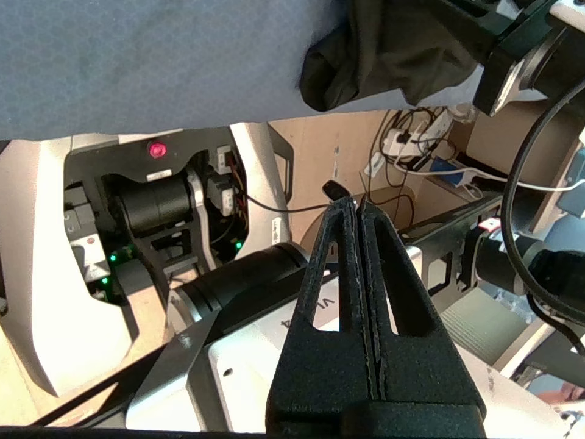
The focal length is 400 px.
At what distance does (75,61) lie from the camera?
255 mm

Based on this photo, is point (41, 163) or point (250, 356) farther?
point (41, 163)

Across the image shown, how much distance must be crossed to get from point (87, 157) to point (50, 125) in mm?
354

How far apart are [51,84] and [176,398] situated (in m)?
0.252

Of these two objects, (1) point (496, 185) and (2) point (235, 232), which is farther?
(1) point (496, 185)

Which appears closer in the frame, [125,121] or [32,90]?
[32,90]

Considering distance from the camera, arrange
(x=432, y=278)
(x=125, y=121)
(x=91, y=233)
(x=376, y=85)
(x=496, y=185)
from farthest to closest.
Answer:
(x=496, y=185) → (x=91, y=233) → (x=432, y=278) → (x=376, y=85) → (x=125, y=121)

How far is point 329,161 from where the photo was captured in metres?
1.249

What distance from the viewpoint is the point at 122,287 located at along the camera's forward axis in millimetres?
823

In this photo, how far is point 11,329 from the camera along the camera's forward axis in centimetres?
68.0

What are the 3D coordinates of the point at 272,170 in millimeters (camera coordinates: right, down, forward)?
(-38, -100, 823)

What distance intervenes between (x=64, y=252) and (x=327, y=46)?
528mm

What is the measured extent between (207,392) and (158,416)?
49mm

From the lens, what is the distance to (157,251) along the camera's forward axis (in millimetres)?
779

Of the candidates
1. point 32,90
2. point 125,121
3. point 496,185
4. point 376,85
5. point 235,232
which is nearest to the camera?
point 32,90

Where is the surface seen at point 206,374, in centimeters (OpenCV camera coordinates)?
(-7.6, 14.1, 36.6)

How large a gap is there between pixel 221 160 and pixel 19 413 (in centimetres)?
87.0

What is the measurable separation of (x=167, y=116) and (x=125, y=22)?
0.252 ft

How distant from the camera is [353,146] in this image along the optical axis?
1.278 meters

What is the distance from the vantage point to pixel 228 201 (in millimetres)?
873

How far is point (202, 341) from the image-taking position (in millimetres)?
371

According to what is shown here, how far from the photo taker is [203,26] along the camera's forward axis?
11.07 inches

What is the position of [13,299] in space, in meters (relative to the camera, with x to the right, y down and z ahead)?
(-0.430, 0.125, 0.647)
